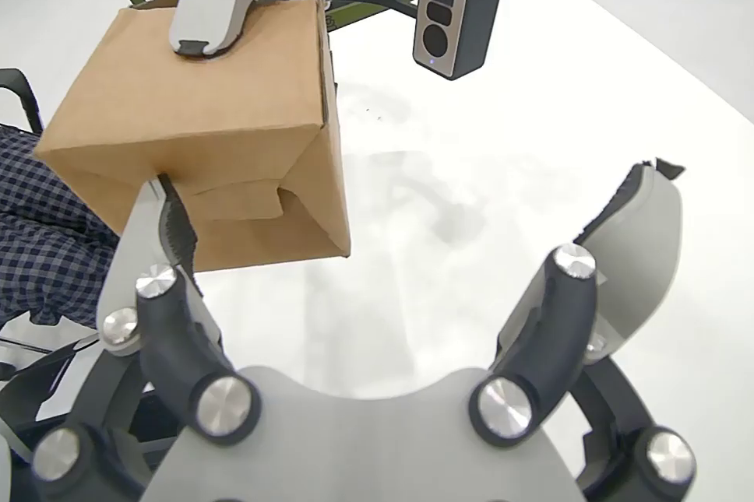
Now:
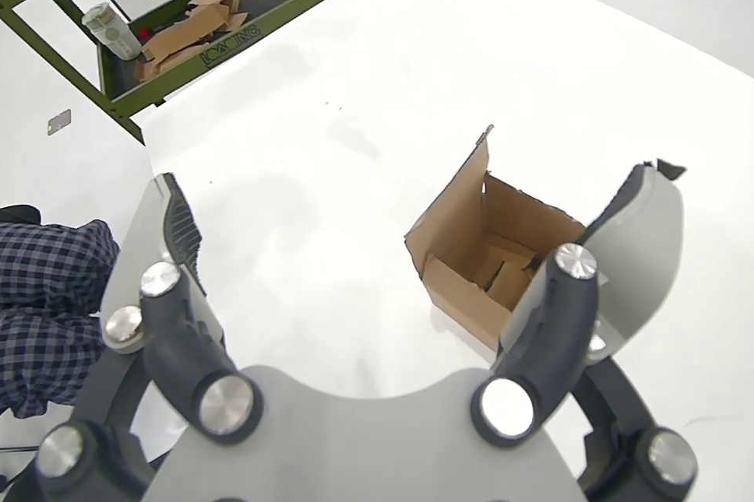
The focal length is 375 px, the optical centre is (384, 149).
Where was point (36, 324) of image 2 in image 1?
[67, 246]
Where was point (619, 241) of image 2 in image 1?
on the gripper
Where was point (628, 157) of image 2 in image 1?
hidden
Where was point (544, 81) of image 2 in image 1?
[596, 147]
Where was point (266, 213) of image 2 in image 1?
hidden
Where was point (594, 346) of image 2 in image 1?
on the gripper
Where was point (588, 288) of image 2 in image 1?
on the gripper
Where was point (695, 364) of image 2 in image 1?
hidden
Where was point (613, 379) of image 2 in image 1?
on the gripper
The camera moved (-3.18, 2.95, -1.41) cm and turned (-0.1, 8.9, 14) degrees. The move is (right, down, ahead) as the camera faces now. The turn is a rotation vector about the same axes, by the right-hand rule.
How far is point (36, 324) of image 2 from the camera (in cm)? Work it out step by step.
Same point in image 1: (67, 246)
Lens distortion: too large to triangulate
Depth by eye ≈ 52.9 cm
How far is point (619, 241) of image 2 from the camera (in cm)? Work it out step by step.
Same point in image 1: it moves with the camera, so can't triangulate
Depth by eye ≈ 7.8 cm
